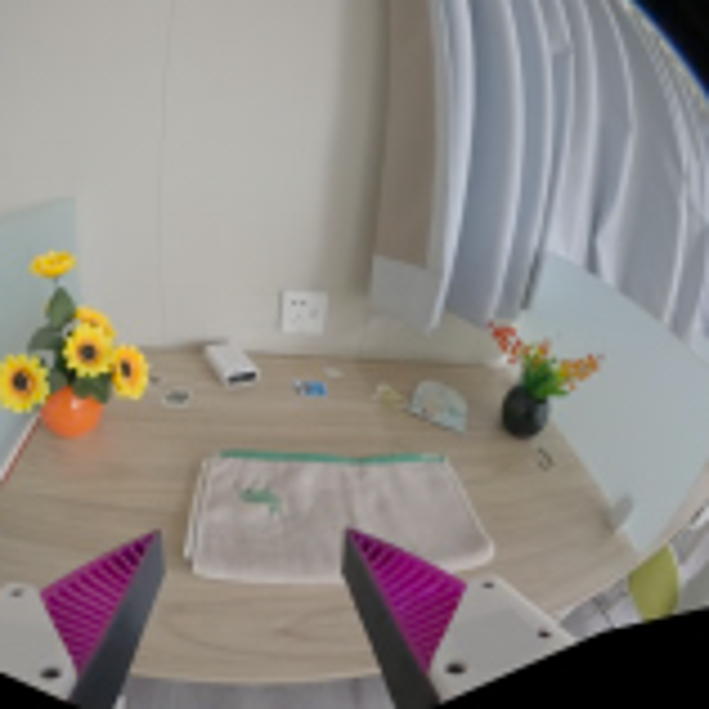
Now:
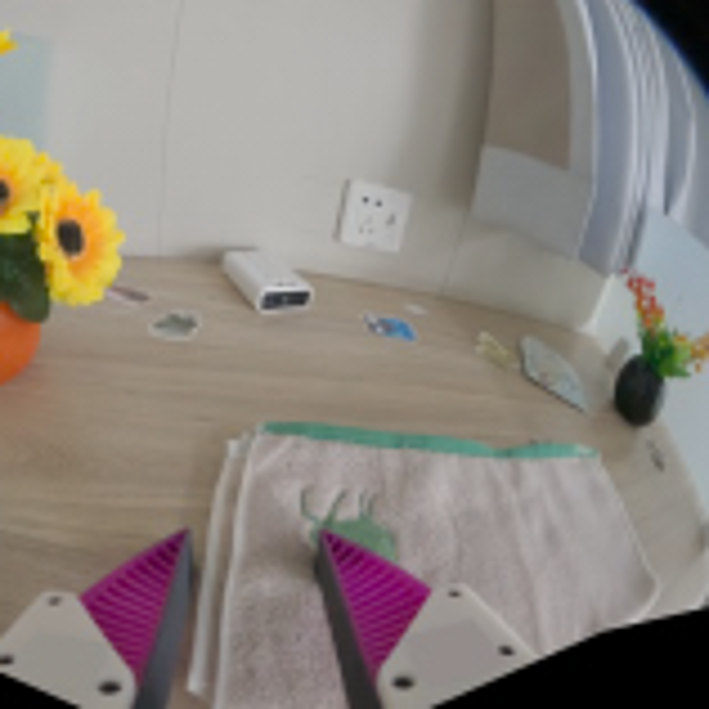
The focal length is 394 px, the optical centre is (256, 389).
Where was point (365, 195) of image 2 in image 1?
[293, 299]
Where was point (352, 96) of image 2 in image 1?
[280, 232]
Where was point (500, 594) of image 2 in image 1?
[334, 528]
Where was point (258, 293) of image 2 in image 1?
[224, 375]
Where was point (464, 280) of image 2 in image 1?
[376, 345]
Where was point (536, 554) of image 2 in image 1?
[365, 513]
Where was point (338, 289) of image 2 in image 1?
[281, 364]
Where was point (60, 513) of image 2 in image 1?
[125, 494]
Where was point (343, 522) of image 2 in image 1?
[255, 492]
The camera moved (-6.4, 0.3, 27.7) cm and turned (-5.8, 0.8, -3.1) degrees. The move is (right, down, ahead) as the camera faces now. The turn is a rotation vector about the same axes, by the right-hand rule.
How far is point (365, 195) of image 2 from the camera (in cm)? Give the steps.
Same point in image 1: (293, 299)
Lens distortion: too large to triangulate
Depth ≈ 44.4 cm
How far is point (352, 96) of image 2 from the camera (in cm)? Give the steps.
Same point in image 1: (280, 232)
Lens distortion: too large to triangulate
Depth ≈ 36.2 cm
